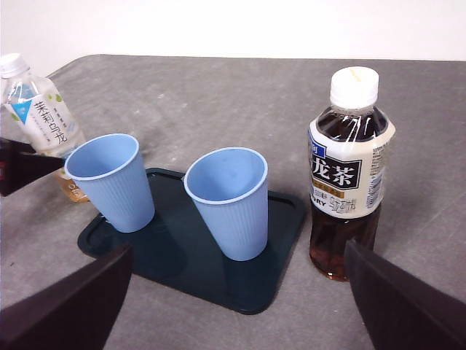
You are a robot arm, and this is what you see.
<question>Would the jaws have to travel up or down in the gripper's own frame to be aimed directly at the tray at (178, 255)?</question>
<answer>down</answer>
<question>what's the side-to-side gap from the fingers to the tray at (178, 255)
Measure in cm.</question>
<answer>7.0 centimetres to the left</answer>
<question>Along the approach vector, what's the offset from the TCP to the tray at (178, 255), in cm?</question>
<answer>approx. 21.8 centimetres</answer>
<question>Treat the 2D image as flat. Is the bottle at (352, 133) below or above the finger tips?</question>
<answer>above</answer>
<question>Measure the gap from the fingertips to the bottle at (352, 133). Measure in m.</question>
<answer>approx. 0.139 metres</answer>
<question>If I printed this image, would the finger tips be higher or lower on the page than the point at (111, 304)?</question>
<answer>higher</answer>
